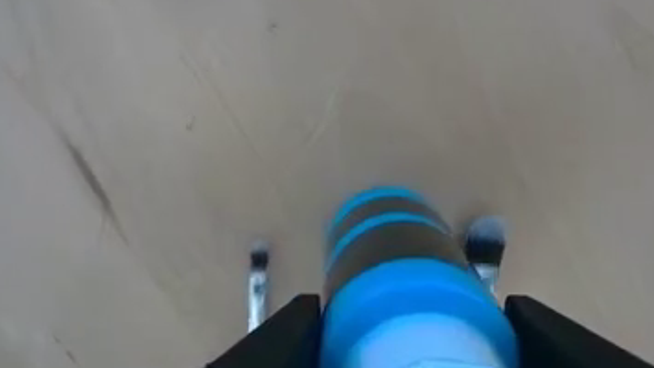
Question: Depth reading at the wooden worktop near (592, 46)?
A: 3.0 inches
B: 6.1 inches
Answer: B

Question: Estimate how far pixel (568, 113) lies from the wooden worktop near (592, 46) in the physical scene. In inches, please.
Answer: 0.7 inches

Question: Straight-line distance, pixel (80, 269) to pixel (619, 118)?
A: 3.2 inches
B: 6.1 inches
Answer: B

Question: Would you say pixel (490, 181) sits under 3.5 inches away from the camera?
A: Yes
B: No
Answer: B

